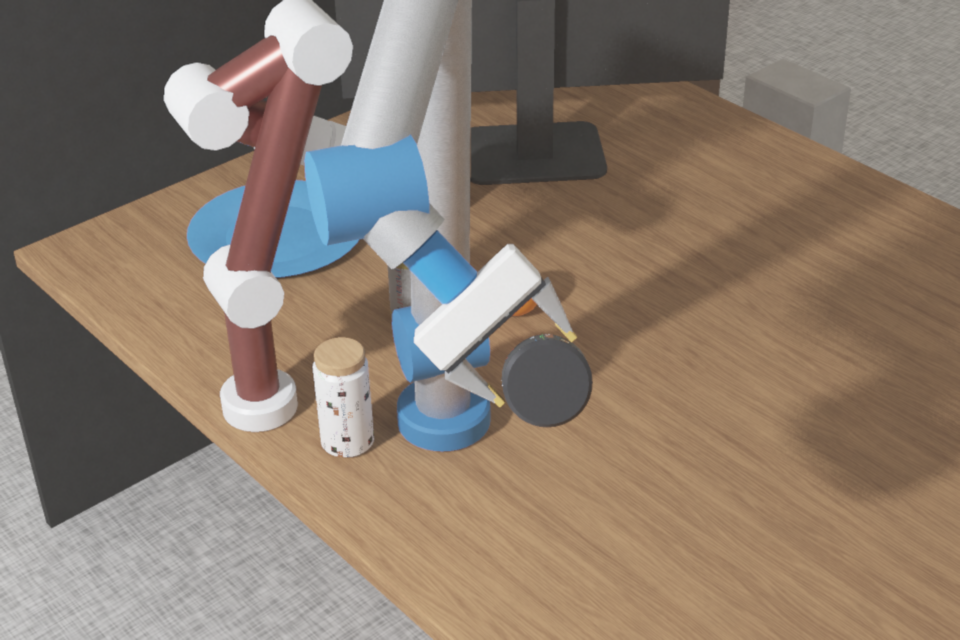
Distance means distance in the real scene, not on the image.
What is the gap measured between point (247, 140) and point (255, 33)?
0.81 metres

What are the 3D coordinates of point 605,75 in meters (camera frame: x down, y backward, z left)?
(-0.377, -2.325, -0.193)

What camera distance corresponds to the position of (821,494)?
1.77 meters

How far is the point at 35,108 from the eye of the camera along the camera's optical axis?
227.0 cm

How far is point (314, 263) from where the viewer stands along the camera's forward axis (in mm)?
2149

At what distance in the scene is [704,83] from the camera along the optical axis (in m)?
3.54

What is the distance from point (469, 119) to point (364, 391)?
1.249 feet

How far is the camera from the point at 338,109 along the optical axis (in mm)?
2680

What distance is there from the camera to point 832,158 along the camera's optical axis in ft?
7.81

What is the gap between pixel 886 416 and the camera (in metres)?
1.88

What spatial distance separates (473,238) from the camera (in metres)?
2.22

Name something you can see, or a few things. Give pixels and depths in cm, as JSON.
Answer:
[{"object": "jar", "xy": [343, 397], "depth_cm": 177.5}, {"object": "monitor", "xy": [561, 58], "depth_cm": 230.2}]

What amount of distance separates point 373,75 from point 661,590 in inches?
25.80

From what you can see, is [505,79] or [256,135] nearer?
[256,135]

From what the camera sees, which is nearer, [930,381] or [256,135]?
[256,135]

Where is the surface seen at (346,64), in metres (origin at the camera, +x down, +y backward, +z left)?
(-0.281, -1.660, 0.147)

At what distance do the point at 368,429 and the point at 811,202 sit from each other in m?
0.84

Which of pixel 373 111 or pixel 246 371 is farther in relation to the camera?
pixel 246 371
